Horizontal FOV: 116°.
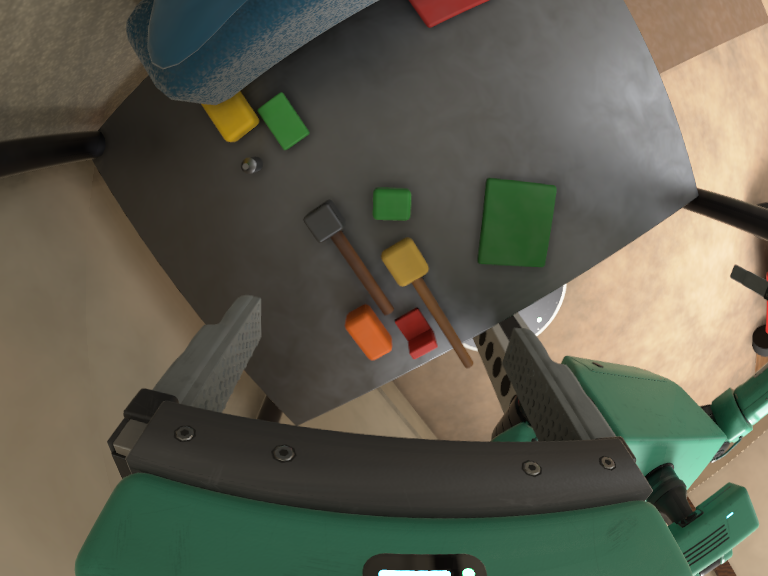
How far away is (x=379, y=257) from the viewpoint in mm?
646

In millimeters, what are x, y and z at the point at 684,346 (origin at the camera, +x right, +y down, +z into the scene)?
(1930, 376, 1888)

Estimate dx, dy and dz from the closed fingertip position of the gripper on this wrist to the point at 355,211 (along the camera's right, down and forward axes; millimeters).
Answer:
(-48, -146, 452)

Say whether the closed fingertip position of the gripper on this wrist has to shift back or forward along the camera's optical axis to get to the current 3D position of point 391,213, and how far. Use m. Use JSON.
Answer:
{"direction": "forward", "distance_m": 0.420}

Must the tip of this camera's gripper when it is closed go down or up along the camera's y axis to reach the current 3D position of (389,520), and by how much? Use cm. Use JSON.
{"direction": "down", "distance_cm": 1.9}

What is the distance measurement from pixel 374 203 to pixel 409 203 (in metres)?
0.054

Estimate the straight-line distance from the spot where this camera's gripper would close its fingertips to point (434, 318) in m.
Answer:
0.516

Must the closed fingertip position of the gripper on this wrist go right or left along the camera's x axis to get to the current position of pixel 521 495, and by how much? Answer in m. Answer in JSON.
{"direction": "right", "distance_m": 0.025}

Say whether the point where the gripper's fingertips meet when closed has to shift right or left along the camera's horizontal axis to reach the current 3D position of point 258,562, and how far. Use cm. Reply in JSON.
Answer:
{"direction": "left", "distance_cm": 2.0}

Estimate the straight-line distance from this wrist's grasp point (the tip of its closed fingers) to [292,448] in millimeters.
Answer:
99

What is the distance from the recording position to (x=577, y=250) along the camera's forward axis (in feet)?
2.106

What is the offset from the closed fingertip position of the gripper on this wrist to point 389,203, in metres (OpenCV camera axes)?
(0.007, -0.150, 0.414)

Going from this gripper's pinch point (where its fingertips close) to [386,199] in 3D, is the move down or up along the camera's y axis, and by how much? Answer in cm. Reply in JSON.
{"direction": "up", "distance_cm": 15.6}

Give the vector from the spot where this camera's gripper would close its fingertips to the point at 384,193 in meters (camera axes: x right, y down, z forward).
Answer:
(-0.001, -0.165, 0.408)

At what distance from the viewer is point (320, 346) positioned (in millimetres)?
711

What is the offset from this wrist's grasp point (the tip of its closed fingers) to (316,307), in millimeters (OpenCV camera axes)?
(-124, 16, 517)

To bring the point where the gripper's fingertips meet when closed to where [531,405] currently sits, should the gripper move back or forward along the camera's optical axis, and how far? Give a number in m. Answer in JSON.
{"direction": "back", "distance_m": 0.031}

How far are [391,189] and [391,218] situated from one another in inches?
1.79

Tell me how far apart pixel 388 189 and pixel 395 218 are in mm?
47

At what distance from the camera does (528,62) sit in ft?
1.701
